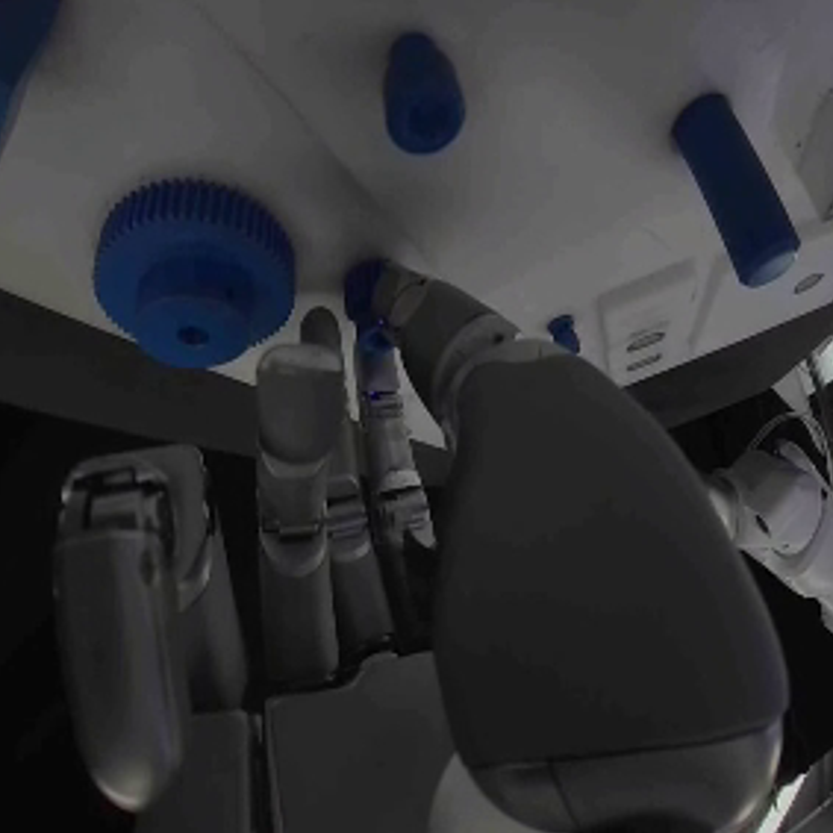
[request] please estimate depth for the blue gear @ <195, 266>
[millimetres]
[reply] 84
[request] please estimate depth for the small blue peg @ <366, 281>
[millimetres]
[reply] 124
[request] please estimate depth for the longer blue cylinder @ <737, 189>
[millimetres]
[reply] 70
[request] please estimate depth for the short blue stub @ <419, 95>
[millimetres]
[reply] 53
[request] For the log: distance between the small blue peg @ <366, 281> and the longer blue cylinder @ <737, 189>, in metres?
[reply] 0.107
